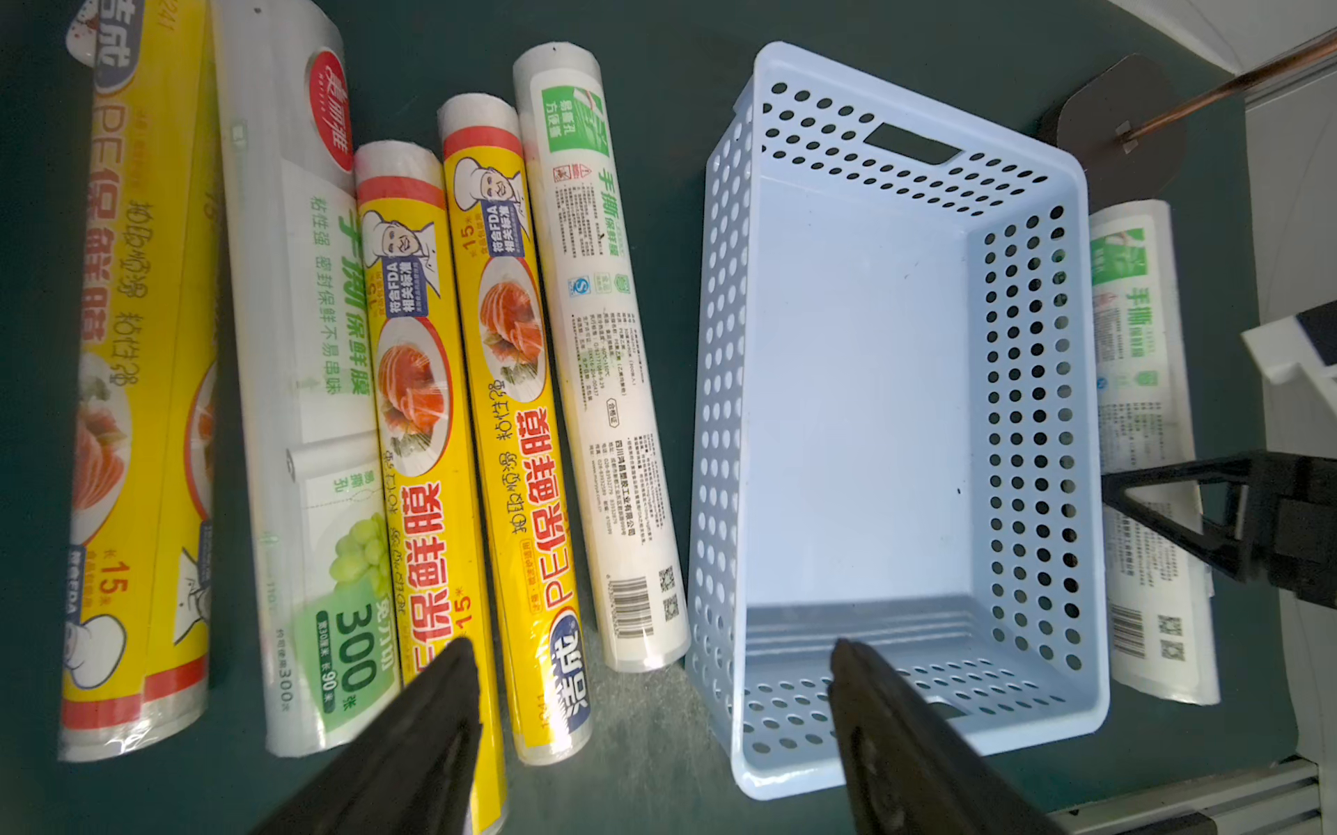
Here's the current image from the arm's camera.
### Does the basket at x=861, y=405 have to move farther from or closer to the camera to get to the yellow roll at x=513, y=405?
closer

### For the basket at x=861, y=405, the stationary target, which direction must the yellow roll at x=513, y=405 be moved horizontally in the image?
right

### Relative position in the image: is the white roll at x=601, y=347 right or left of the basket at x=861, y=405?
left

### With an aperture of 2 cm, is the gripper too narrow for the yellow roll at x=513, y=405?
yes

### Is the white roll at x=601, y=347 less wide than 3.3 cm?
no

